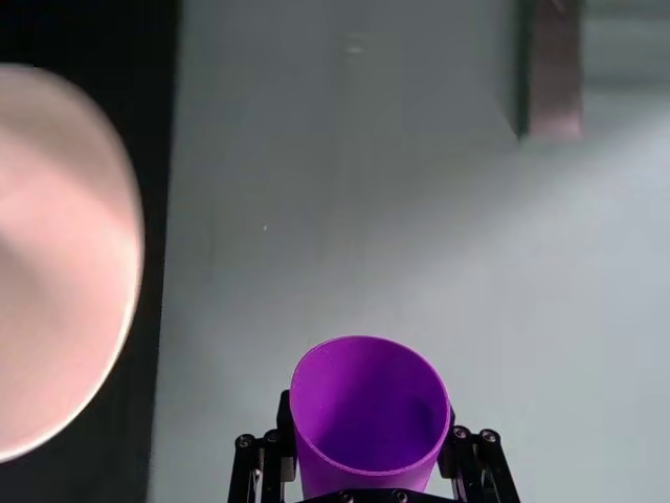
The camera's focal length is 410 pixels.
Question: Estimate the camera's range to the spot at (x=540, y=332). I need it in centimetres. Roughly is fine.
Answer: Roughly 70 cm

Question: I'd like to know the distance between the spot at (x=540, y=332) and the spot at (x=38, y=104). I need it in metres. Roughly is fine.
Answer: Roughly 0.75 m

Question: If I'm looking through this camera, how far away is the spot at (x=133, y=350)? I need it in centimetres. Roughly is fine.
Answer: Roughly 36 cm

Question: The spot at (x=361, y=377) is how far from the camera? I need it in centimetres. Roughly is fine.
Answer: Roughly 16 cm

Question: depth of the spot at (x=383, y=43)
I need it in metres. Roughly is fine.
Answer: Roughly 0.73 m

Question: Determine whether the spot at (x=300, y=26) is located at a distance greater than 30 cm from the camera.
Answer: Yes

